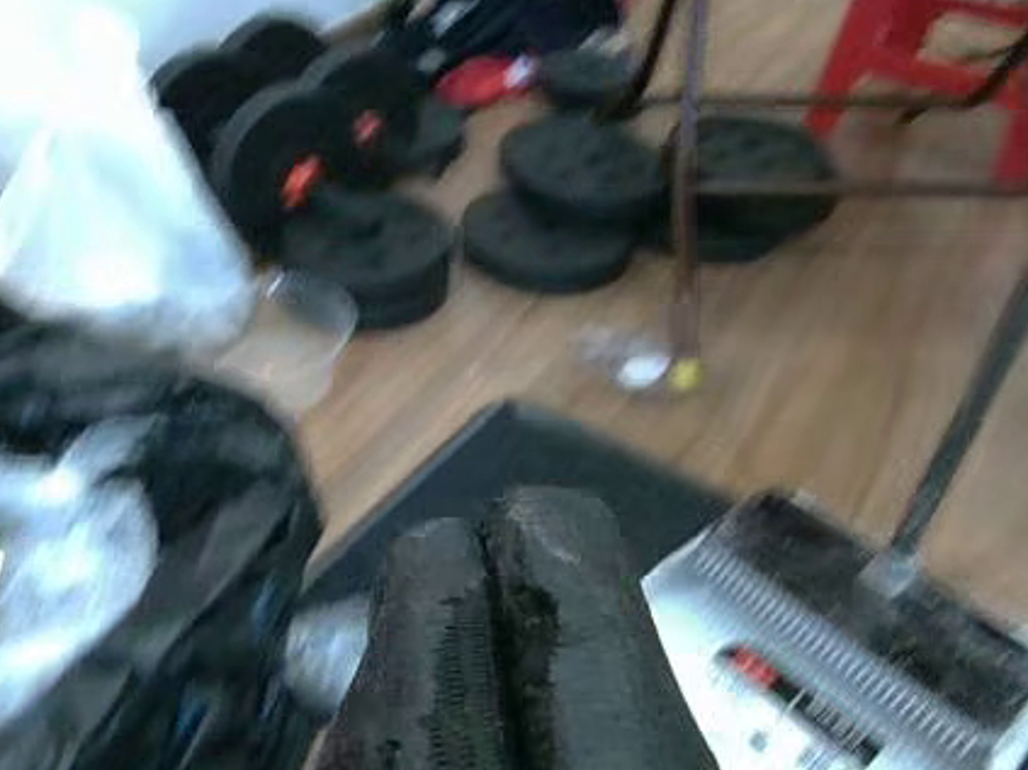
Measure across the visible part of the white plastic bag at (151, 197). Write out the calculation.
True size ≈ 21.6 cm
Opposite edges: (28, 145), (232, 231)
Size in pixels = √((232 - 28)² + (231 - 145)²) = 221 px
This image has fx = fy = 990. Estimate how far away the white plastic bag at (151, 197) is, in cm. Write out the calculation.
Depth = focal length · true size / size in pixels = 990 · 21.6 / 221 = 96.8 cm
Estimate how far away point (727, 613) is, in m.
0.768
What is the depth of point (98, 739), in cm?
52.0
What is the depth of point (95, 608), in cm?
56.9
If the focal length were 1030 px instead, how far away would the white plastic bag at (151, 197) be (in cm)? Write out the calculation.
Depth = focal length · true size / size in pixels = 1030 · 21.6 / 221 = 100.7 cm
